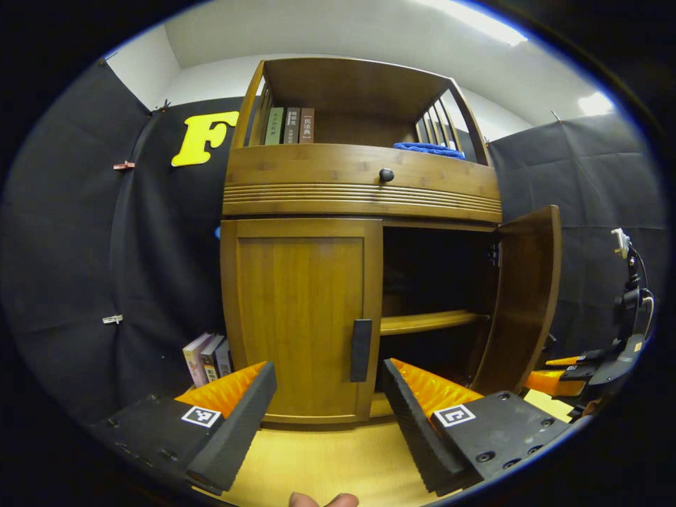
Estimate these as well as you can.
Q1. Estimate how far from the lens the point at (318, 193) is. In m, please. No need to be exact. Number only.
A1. 0.36

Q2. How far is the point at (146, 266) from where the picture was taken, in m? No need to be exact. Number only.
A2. 0.65

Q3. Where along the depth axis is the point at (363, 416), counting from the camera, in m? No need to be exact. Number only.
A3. 0.39

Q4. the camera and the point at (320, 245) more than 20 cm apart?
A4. yes

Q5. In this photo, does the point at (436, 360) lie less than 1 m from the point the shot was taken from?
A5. yes

